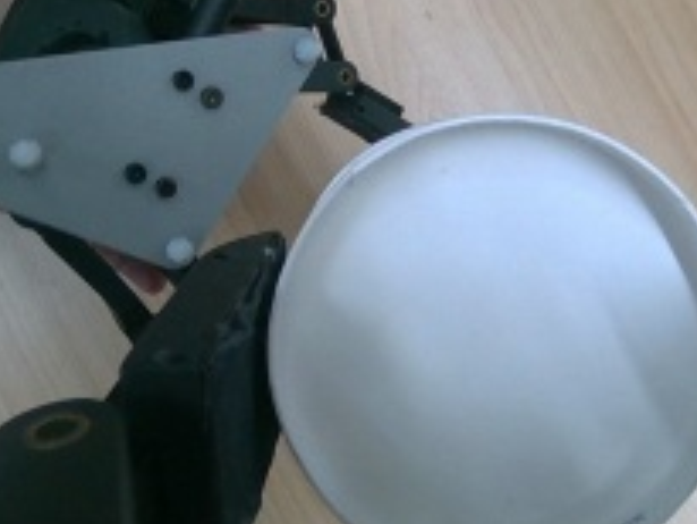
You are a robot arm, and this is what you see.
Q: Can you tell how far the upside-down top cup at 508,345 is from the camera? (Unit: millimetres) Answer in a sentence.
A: The upside-down top cup at 508,345 lies at roughly 87mm from the camera.
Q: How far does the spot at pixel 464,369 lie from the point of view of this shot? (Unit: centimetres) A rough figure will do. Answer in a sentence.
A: The spot at pixel 464,369 lies at roughly 9cm from the camera.
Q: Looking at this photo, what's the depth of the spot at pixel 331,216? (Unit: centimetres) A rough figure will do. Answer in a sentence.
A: The spot at pixel 331,216 lies at roughly 9cm from the camera.
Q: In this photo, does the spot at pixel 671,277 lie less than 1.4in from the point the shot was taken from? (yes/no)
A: No
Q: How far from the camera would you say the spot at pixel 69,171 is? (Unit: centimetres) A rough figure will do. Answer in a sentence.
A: The camera is separated from the spot at pixel 69,171 by 15cm.
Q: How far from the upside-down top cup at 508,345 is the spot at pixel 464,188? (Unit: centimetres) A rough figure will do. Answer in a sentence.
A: The direct distance between the spot at pixel 464,188 and the upside-down top cup at 508,345 works out to 2cm.
